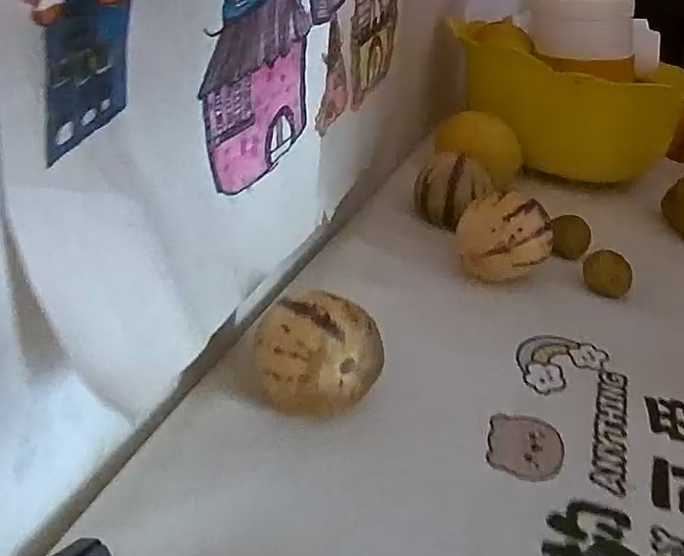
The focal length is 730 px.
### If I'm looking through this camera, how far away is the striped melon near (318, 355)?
around 26.4 centimeters

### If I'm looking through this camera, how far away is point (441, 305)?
around 37.1 centimeters

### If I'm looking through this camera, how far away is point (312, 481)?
around 25.2 centimeters

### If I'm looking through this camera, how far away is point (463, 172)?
around 44.3 centimeters

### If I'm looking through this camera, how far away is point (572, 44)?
around 51.1 centimeters

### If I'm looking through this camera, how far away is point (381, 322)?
around 35.2 centimeters

